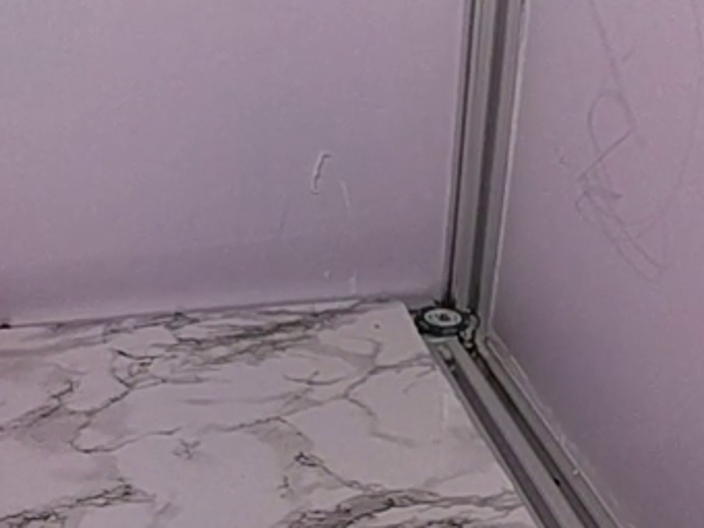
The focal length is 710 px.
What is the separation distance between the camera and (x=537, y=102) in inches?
17.26

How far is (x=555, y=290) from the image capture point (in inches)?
16.90

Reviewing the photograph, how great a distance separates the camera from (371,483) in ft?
1.05

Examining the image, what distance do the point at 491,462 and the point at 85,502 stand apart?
7.70 inches

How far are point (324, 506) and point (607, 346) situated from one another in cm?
17.7

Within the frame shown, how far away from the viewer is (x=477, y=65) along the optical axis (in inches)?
18.40

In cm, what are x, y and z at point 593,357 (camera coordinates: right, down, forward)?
(13.6, 5.2, 38.6)

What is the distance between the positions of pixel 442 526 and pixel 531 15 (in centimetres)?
32.0

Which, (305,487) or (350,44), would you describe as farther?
(350,44)

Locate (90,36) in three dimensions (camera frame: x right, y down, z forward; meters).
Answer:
(-0.169, -0.146, 0.424)

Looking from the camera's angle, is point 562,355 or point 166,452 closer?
point 166,452

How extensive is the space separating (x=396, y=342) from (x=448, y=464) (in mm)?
122

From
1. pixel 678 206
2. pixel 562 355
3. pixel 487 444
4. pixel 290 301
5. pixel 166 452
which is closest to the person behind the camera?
pixel 678 206

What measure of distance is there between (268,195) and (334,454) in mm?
211

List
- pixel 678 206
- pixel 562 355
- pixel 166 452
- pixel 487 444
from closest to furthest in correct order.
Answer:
pixel 678 206 → pixel 166 452 → pixel 487 444 → pixel 562 355

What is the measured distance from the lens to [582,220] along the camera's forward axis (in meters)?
0.39

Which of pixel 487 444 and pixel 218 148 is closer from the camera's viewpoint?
pixel 487 444

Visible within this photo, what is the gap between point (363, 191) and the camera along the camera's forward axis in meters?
0.50

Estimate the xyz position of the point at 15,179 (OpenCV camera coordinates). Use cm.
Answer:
(-22.8, -5.9, 44.8)

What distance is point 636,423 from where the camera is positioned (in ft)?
1.12

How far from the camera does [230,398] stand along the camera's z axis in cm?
38.5

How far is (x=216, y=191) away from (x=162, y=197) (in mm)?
37

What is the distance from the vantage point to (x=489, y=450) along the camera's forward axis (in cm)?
34.4
